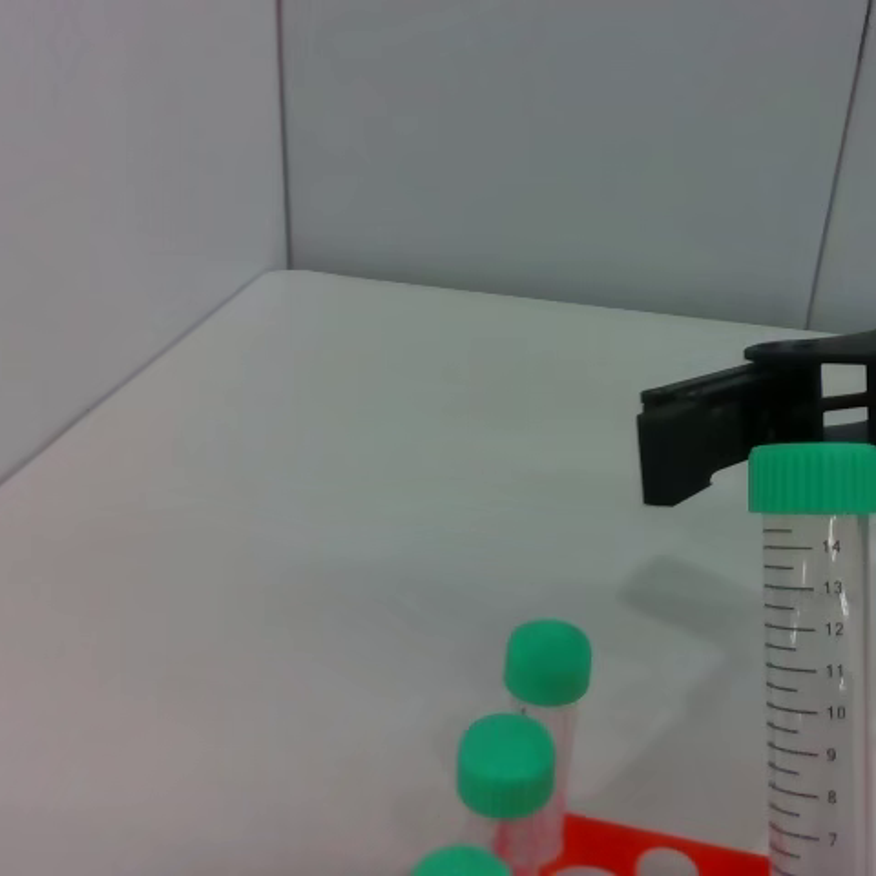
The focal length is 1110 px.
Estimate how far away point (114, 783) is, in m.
0.38
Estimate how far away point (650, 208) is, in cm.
77.9
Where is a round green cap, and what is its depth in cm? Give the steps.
Pixel: (506, 749)
Endpoints: (506, 714), (506, 818)
Size in the image = 818 − 714 = 104 px
Real size ≈ 2.2 cm
Distance from the camera = focal length × real size ÷ size in the image = 1110 × 2.2 ÷ 104 = 23.5 cm
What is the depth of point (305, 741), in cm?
40.0
